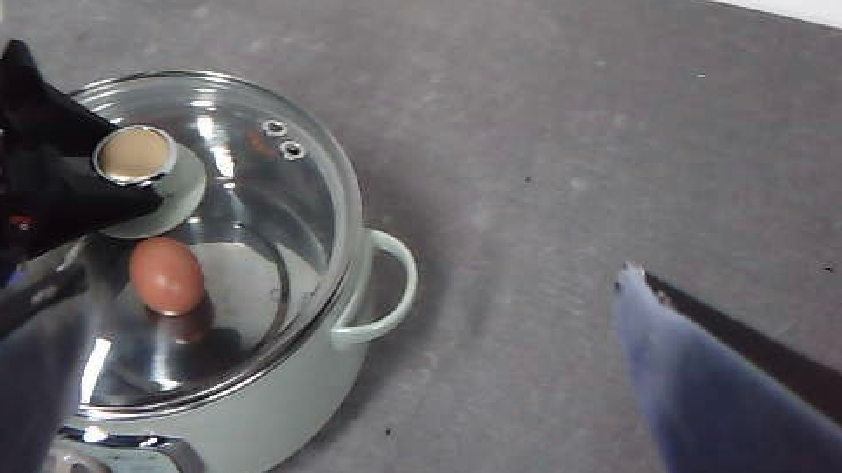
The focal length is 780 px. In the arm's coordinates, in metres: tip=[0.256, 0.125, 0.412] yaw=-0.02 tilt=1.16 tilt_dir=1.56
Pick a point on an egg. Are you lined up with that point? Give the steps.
Egg: pixel (166, 275)
Going straight down, the gripper lands: below the picture
Error right in the picture ≈ -0.112 m
Error up in the picture ≈ 0.197 m
Picture right, in the arm's axes = (cos(yaw), sin(yaw)) = (cos(-0.02), sin(-0.02)) = (1.000, -0.020)
Picture up, in the arm's axes = (-sin(yaw), cos(yaw)) = (0.020, 1.000)
Move = error right × picture right + error up × picture up = -0.112 × (1.000, -0.020) + 0.197 × (0.020, 1.000) = (-0.108, 0.199) m
Target = tip + move = (0.256, 0.125) + (-0.108, 0.199) = (0.148, 0.324) m
Length of the move = √((-0.108)² + 0.199²) = 0.226 m
Lined up (within 0.02 m)? 0.226 ≥ 0.02, so no
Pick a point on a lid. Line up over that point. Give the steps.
Lid: pixel (270, 232)
Going straight down, the gripper lands: below the picture
Error right in the picture ≈ -0.058 m
Error up in the picture ≈ 0.265 m
Picture right, in the arm's axes = (cos(yaw), sin(yaw)) = (cos(-0.02), sin(-0.02)) = (1.000, -0.020)
Picture up, in the arm's axes = (-sin(yaw), cos(yaw)) = (0.020, 1.000)
Move = error right × picture right + error up × picture up = -0.058 × (1.000, -0.020) + 0.265 × (0.020, 1.000) = (-0.053, 0.266) m
Target = tip + move = (0.256, 0.125) + (-0.053, 0.266) = (0.203, 0.391) m
Length of the move = √((-0.053)² + 0.266²) = 0.271 m
Lined up to begin with (within 0.02 m)? 0.271 ≥ 0.02, so no
